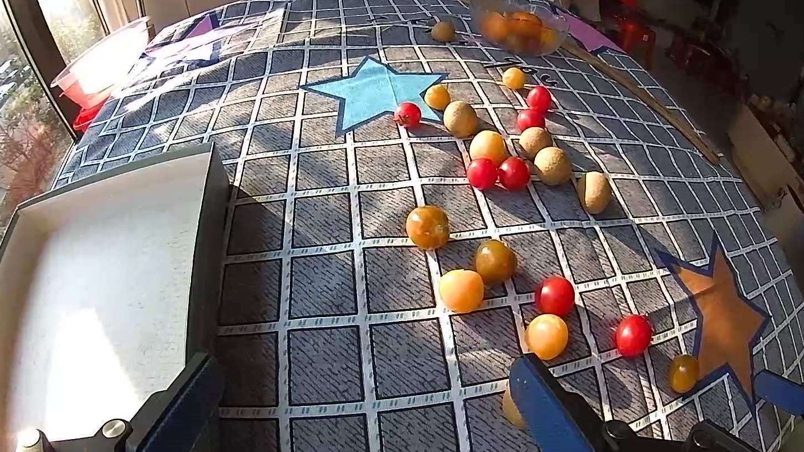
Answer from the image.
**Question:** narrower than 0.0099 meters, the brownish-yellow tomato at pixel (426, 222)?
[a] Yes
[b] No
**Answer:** b

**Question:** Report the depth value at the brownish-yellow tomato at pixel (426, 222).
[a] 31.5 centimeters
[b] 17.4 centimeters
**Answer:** b

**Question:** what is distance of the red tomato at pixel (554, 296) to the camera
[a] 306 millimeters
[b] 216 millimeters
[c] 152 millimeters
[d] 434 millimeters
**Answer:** c

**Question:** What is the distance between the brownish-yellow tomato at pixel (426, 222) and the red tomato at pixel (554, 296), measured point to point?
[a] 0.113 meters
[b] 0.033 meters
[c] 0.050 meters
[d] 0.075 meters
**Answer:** d

